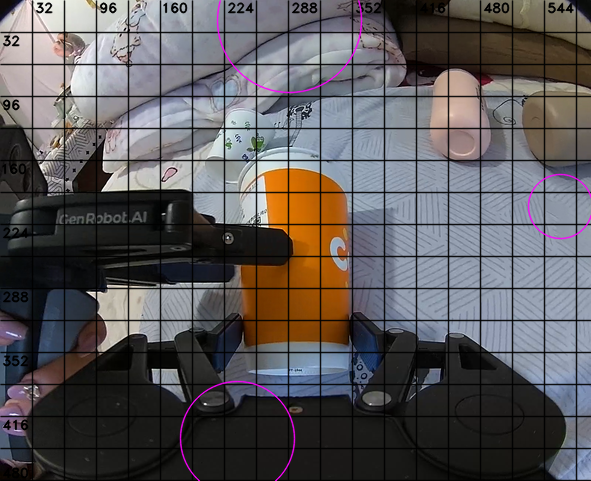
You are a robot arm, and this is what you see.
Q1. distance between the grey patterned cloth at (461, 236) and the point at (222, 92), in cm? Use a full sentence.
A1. The straight-line distance between the grey patterned cloth at (461, 236) and the point at (222, 92) is 40.4 cm.

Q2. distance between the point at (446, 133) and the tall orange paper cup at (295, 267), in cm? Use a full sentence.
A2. The real-world distance between the point at (446, 133) and the tall orange paper cup at (295, 267) is approximately 18.9 cm.

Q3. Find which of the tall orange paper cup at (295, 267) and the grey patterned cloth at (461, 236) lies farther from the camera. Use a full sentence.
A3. Between the grey patterned cloth at (461, 236) and the tall orange paper cup at (295, 267), the one that lies farther from the camera is the grey patterned cloth.

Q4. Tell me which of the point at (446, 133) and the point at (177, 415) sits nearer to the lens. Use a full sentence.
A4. Comparing how far the point at (446, 133) and the point at (177, 415) are from the camera, the nearer is the point at (177, 415).

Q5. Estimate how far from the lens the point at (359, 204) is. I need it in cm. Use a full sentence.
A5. From the viewpoint of this photo, the point at (359, 204) is 23.8 cm away.

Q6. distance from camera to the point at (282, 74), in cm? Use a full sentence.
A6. The depth at the point at (282, 74) is 32.8 cm.

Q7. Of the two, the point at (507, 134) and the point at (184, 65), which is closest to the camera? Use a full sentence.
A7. Of the point at (507, 134) and the point at (184, 65), the one in front from the camera's view is the point at (507, 134).

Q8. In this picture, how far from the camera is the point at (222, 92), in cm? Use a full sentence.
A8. The camera sees the point at (222, 92) at a depth of 38.1 cm.

